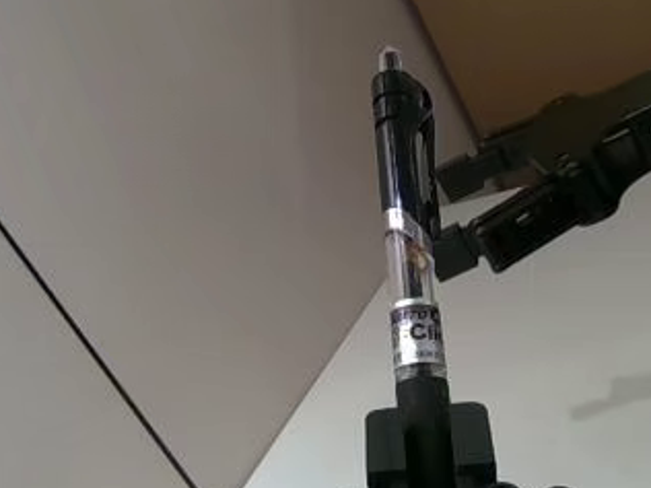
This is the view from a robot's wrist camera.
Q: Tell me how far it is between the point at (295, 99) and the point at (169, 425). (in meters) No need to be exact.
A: Best guess: 0.31 meters.
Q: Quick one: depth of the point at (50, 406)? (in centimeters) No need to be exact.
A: 52 centimeters, roughly.
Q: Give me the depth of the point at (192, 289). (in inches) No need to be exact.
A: Estimated at 24 inches.
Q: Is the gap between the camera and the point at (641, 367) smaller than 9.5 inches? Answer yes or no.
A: no
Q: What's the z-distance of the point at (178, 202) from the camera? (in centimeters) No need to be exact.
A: That's 62 centimeters.
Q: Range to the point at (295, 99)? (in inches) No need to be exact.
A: Approximately 29 inches.
